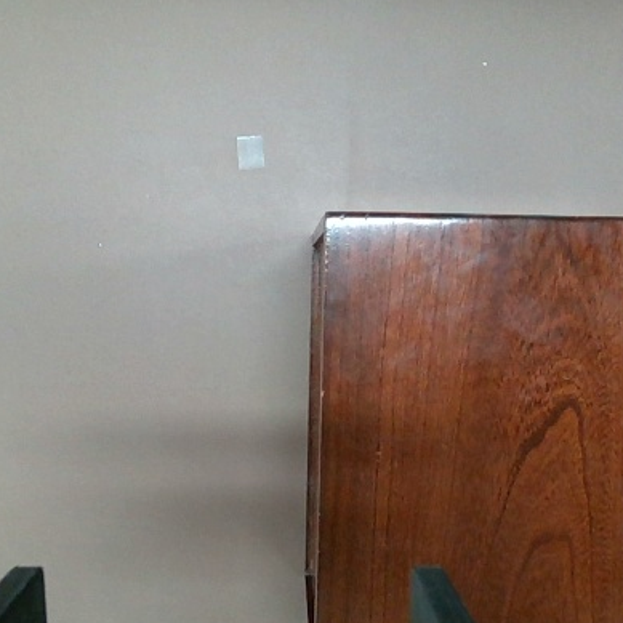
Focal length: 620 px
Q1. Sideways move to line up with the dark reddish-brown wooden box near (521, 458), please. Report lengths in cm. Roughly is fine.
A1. right 17

